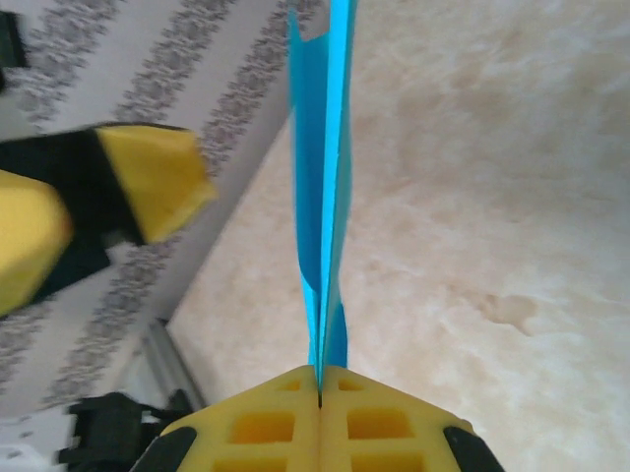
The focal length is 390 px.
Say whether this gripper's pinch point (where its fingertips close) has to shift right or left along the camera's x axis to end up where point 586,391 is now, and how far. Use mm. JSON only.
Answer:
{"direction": "right", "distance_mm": 170}

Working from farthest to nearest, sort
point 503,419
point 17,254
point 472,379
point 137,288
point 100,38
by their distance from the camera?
point 137,288
point 100,38
point 472,379
point 503,419
point 17,254

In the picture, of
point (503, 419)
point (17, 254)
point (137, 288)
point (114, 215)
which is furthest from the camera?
point (137, 288)

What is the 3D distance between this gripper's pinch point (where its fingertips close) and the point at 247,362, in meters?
0.424

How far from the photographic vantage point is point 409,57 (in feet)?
1.724

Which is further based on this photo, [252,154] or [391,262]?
[252,154]

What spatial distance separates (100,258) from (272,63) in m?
0.643

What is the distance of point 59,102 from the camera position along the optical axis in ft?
1.880

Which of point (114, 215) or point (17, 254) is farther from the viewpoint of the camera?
point (114, 215)

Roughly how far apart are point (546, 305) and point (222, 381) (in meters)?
0.396

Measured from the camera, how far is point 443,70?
0.465 metres

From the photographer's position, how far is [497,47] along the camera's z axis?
1.371 feet

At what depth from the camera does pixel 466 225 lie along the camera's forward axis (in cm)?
35.2

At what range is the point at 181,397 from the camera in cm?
55.1

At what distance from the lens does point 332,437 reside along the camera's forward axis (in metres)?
0.061

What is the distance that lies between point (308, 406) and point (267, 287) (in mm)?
467

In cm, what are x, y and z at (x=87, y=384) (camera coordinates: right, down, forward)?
(-42.0, 26.7, 70.5)

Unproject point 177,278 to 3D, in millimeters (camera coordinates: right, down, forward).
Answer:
(-263, 74, 741)

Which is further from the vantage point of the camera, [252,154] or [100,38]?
[252,154]

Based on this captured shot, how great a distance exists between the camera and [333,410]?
0.069 metres

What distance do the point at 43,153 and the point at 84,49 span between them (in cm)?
52.1

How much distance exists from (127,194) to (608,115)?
352 millimetres

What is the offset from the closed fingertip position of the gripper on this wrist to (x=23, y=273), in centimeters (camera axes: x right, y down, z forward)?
(-8.5, -2.6, 1.7)

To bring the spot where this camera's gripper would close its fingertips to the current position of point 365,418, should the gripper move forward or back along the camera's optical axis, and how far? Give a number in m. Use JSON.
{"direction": "back", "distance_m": 0.022}

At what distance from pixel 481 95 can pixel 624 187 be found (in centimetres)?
18.0

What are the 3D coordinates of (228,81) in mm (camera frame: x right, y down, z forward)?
(-156, -288, 698)

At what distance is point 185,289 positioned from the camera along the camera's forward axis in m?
0.755
